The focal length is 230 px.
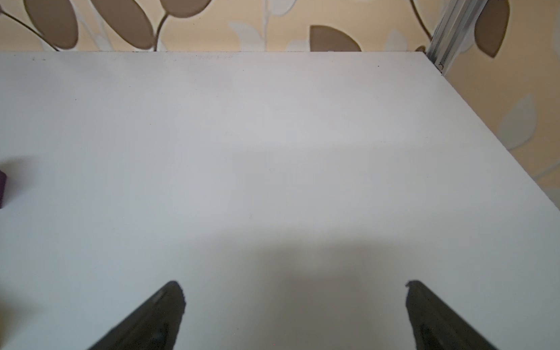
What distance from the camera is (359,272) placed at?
170mm

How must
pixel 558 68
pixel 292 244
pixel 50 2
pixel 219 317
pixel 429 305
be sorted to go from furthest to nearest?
pixel 50 2 > pixel 558 68 > pixel 292 244 > pixel 219 317 > pixel 429 305

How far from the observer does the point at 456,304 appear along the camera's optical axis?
155mm

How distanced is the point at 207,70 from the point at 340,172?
26.2 cm

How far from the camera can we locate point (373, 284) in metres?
0.16

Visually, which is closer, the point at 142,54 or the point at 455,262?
the point at 455,262

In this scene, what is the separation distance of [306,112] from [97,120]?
25.0 cm

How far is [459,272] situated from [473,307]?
2.2 cm

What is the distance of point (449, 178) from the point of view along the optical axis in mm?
220

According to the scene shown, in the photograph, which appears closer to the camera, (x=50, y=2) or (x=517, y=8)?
(x=517, y=8)

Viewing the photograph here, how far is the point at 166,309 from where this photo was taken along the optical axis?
9.1 centimetres

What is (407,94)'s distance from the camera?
1.027ft

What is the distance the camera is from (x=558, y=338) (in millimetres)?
142

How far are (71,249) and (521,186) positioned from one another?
40.8 cm

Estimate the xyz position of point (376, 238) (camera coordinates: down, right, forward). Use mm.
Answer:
(49, 80, 185)

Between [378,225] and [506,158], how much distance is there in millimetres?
185

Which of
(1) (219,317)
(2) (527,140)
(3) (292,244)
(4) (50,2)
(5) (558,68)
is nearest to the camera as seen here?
(1) (219,317)

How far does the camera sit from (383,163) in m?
0.23

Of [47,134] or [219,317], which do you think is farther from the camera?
[47,134]

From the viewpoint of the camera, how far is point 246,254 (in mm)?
180

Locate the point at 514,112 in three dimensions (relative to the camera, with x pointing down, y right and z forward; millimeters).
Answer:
(-73, 295, 267)

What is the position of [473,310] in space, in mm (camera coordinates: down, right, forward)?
(87, 134, 153)

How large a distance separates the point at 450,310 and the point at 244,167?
0.616 feet
